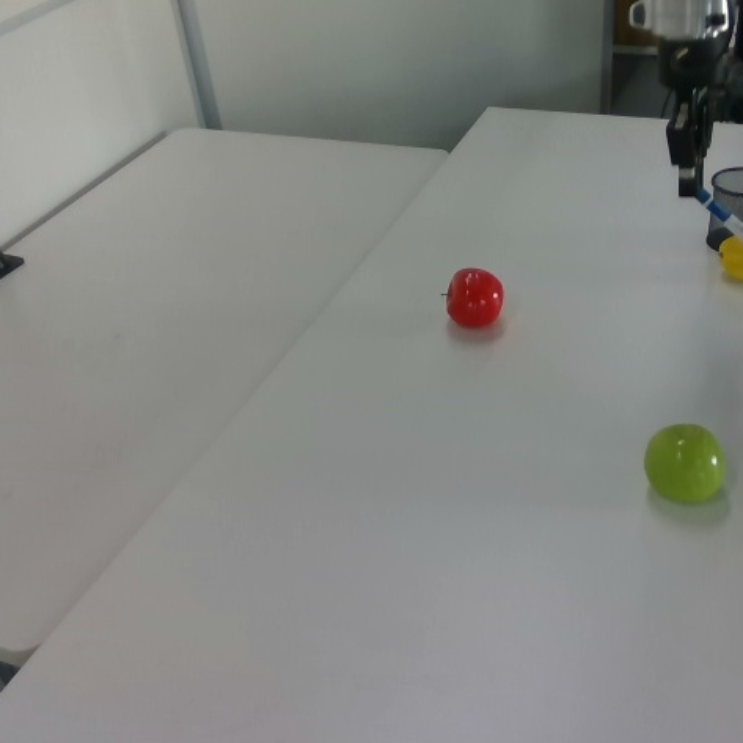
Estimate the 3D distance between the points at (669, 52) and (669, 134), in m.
0.09
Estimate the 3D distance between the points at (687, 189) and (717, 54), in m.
0.15
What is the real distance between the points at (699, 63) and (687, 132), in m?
0.07
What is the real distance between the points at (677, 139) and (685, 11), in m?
0.13
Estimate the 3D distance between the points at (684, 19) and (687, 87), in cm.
7.1
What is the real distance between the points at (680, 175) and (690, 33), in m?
0.16
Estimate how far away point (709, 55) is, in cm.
101.4
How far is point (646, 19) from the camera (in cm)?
105.6
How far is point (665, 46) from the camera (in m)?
1.03
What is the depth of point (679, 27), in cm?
100.0
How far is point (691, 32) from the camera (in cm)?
99.7
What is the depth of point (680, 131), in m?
1.03
